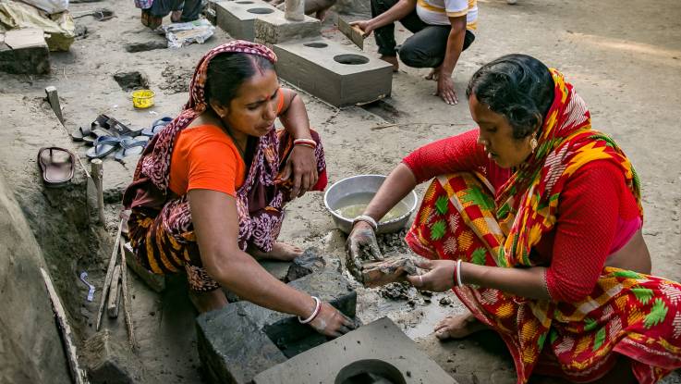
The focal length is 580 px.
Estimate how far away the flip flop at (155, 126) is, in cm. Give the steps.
Endpoints: (143, 135), (170, 116)
Actual size ~ 24.2 cm
Size in the image = sqrt((170 - 143)**2 + (135 - 116)**2) = 33 px
Depth = focal length * actual size / size in the image = 580 * 24.2 / 33 = 425.3 cm
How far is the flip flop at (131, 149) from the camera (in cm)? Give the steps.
Endpoints: (115, 154), (149, 138)
Actual size ~ 26.3 cm
Size in the image = sqrt((149 - 115)**2 + (154 - 138)**2) = 38 px
Depth = focal length * actual size / size in the image = 580 * 26.3 / 38 = 401.4 cm
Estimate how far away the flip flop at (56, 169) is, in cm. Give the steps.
Endpoints: (56, 146), (56, 186)
Actual size ~ 18.5 cm
Size in the image = 186 - 146 = 40 px
Depth = focal length * actual size / size in the image = 580 * 18.5 / 40 = 268.2 cm
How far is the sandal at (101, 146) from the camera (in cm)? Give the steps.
Endpoints: (88, 158), (118, 136)
Actual size ~ 25.4 cm
Size in the image = sqrt((118 - 88)**2 + (158 - 136)**2) = 37 px
Depth = focal length * actual size / size in the image = 580 * 25.4 / 37 = 398.2 cm
